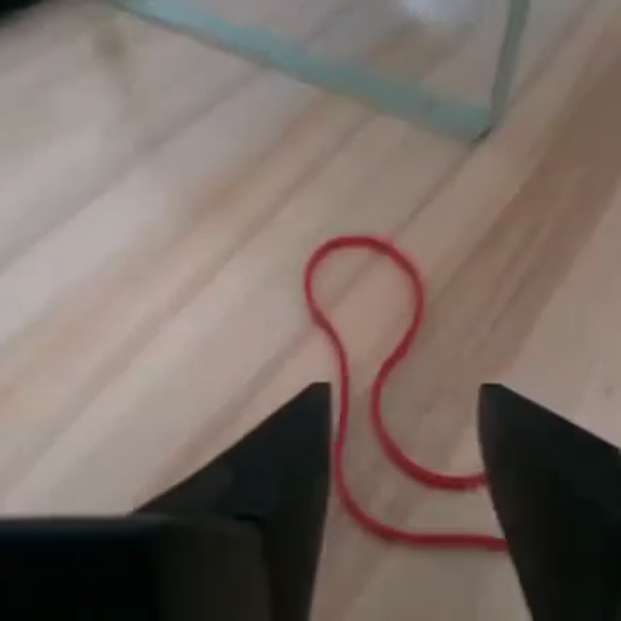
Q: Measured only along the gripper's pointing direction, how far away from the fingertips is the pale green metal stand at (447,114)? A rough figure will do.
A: 0.13 meters.
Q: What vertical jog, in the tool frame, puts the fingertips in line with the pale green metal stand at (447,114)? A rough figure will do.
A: 0.05 meters up.
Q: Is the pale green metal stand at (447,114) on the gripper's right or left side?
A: Right.
